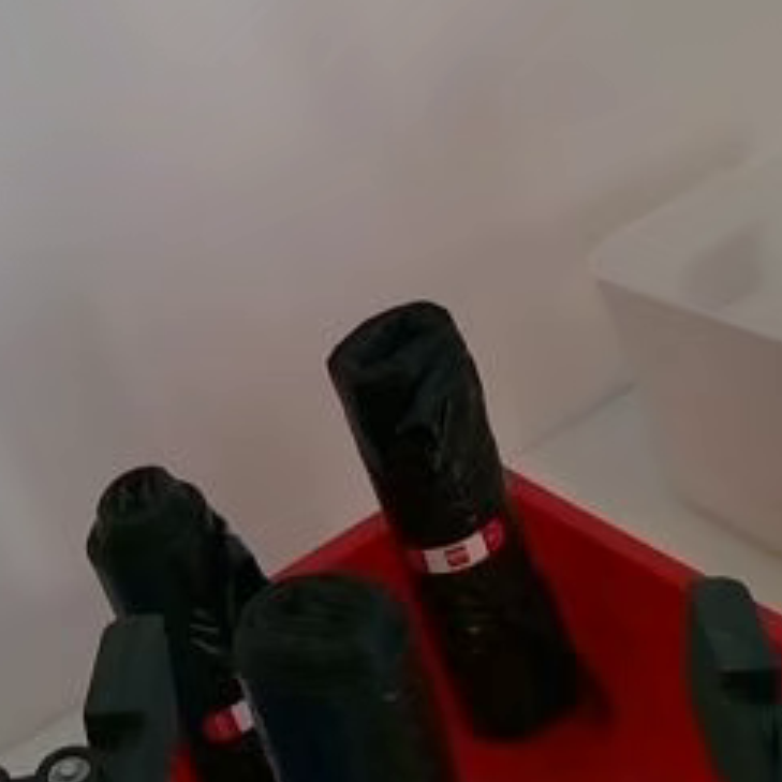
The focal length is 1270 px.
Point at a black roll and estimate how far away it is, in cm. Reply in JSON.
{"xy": [403, 371], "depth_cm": 39.5}
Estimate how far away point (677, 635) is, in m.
0.410
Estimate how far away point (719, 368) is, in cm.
47.0
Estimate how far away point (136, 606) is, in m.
0.358
